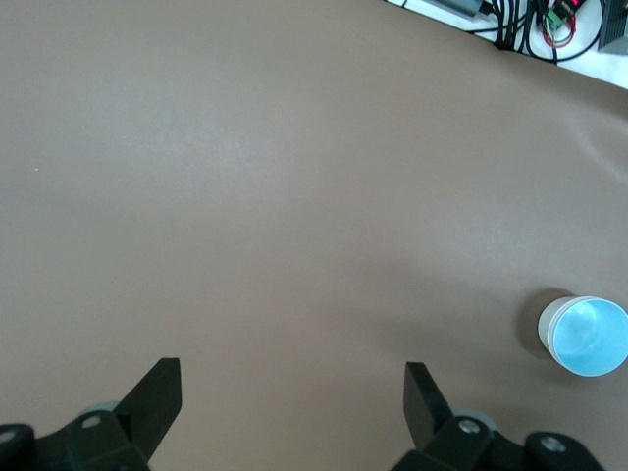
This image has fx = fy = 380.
Depth-wise, which is further back, the point at x=77, y=422 or the point at x=290, y=374? The point at x=290, y=374
What's the depth of the point at x=504, y=115 in this frame? Roughly is fine. Spell it out. Five hundred ninety millimetres
The point at x=553, y=142 is how far from the camera? Roughly is fine. Spell it out. Five hundred ninety-four millimetres
What's the distance to the point at x=123, y=387 from the camera position? Roughly is fine. Spell it out. Six hundred four millimetres
Give me the depth of the point at x=396, y=328. Roughly is fine. Spell it out. Six hundred six millimetres
